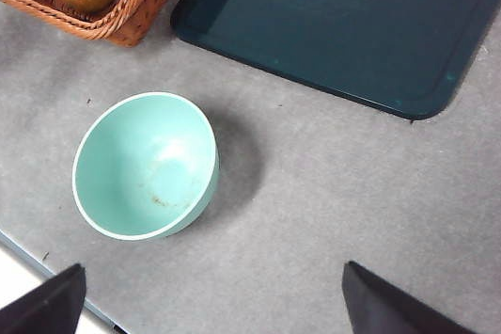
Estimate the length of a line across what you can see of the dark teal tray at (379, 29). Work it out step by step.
Physical size: about 26.0 cm
Edges: (178, 34), (483, 34)
Size in the image = 483 - 178 = 305 px
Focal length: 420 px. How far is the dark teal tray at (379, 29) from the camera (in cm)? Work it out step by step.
Depth = focal length * physical size / size in the image = 420 * 26.0 / 305 = 35.8 cm
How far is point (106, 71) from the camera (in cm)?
43.8
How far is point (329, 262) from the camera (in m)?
0.308
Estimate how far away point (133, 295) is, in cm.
34.6
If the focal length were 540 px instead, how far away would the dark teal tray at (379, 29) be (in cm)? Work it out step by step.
Depth = focal length * physical size / size in the image = 540 * 26.0 / 305 = 46.0 cm
